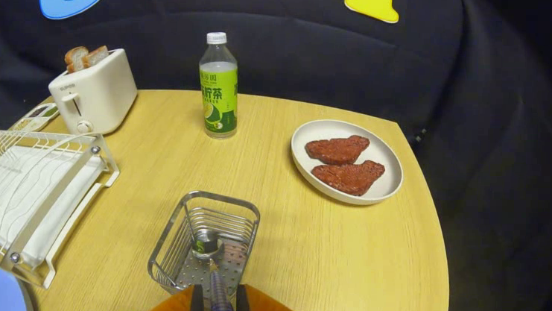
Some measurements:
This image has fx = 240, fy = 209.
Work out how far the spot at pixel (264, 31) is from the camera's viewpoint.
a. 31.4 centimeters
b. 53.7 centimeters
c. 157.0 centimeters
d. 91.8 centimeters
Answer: b
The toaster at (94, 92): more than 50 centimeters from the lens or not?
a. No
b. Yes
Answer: a
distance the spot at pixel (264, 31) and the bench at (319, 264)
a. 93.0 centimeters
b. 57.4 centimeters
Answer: b
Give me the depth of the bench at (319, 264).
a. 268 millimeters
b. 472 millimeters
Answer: a
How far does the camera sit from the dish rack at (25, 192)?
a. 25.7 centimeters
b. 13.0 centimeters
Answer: a
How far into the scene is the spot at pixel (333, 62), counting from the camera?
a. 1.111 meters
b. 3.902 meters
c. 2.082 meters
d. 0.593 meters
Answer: d
